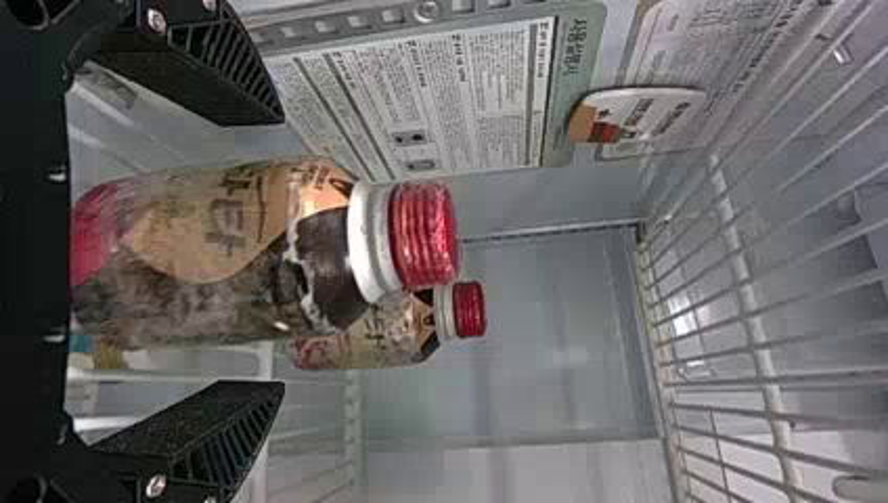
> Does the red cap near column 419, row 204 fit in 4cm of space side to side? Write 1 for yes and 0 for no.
1
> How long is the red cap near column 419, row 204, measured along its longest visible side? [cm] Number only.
3.4
